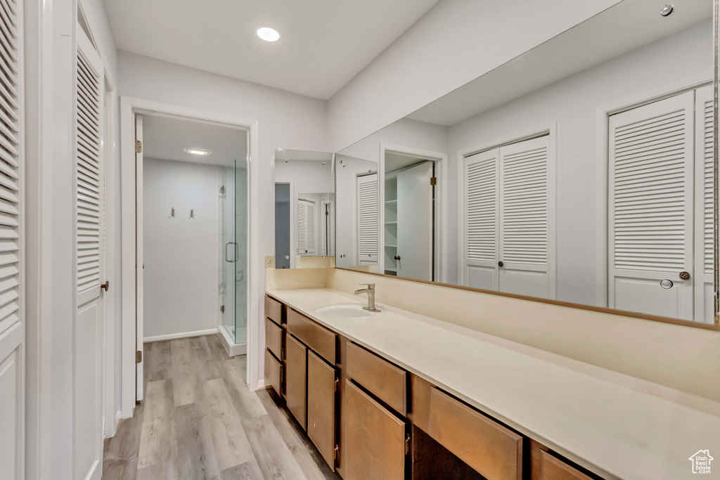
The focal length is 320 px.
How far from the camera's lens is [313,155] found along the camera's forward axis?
8.84 ft

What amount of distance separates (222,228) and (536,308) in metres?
3.86

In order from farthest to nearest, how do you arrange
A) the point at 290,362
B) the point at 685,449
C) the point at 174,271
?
1. the point at 174,271
2. the point at 290,362
3. the point at 685,449

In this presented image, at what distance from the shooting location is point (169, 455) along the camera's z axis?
1857 mm

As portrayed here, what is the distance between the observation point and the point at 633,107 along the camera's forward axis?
0.99 m

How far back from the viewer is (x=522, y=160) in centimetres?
130

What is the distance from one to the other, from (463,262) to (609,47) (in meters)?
0.94

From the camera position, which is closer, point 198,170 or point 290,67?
point 290,67

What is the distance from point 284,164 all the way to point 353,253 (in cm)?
93

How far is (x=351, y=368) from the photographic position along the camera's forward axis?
4.69ft

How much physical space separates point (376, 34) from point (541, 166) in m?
1.41

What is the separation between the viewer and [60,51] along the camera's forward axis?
1.07 m

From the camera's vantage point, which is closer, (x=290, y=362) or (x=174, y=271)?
(x=290, y=362)

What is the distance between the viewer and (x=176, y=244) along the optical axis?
160 inches

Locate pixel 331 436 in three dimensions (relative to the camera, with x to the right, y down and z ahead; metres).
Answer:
(-0.14, 0.96, 1.59)

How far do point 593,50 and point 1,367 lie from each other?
6.16 ft

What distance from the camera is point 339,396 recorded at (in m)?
1.56

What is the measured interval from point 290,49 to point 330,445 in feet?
7.82

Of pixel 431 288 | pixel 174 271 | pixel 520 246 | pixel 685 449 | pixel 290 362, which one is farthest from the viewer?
pixel 174 271

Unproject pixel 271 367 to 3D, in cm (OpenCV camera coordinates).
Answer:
(-69, 98, 250)

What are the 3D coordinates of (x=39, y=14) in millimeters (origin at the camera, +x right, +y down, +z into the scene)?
(-888, -624, 899)

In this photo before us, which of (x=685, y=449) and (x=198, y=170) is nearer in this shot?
(x=685, y=449)

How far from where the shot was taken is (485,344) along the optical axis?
1300 mm
